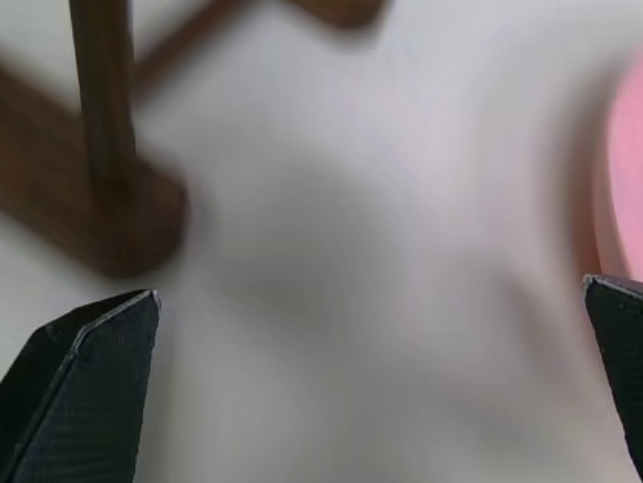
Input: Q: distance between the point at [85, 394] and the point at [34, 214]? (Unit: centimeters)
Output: 6.1 cm
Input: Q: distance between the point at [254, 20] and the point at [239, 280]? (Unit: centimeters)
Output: 8.5 cm
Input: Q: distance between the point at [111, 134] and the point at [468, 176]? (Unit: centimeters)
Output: 9.1 cm
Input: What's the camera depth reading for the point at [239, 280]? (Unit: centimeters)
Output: 12.9 cm
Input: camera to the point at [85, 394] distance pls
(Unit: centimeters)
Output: 7.0 cm
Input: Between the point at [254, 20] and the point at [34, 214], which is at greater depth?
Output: the point at [254, 20]
